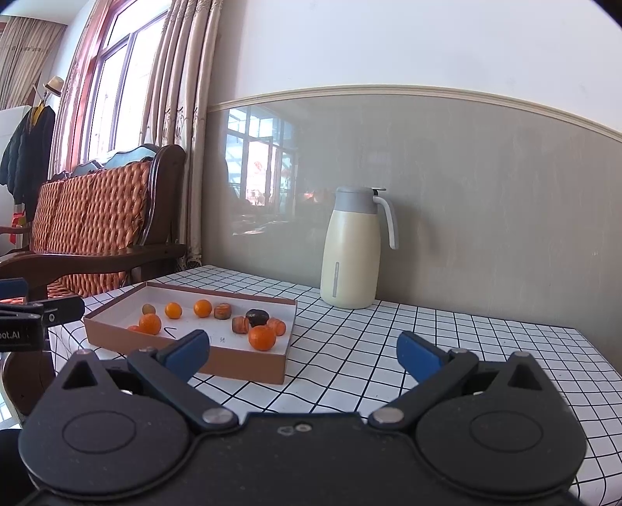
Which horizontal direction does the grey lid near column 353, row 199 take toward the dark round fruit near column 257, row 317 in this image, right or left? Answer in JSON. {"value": "left"}
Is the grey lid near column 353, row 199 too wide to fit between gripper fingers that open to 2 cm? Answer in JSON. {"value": true}
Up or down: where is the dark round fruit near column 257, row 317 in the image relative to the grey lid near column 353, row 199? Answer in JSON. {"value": "down"}
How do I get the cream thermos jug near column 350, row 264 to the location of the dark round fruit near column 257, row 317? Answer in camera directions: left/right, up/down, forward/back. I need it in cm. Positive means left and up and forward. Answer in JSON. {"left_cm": 18.5, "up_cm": -9.4, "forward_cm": -12.6}
